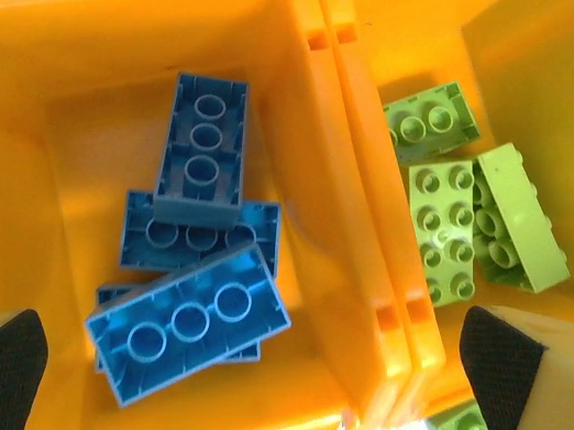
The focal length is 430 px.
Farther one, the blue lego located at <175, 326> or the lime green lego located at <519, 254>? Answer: The lime green lego
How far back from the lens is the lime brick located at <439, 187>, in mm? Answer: Roughly 179 mm
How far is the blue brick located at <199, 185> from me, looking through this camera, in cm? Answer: Roughly 15.7 cm
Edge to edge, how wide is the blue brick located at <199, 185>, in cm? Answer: Roughly 3.0 cm
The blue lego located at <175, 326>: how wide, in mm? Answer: Roughly 33 mm
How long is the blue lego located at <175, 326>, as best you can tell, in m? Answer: Roughly 0.062 m
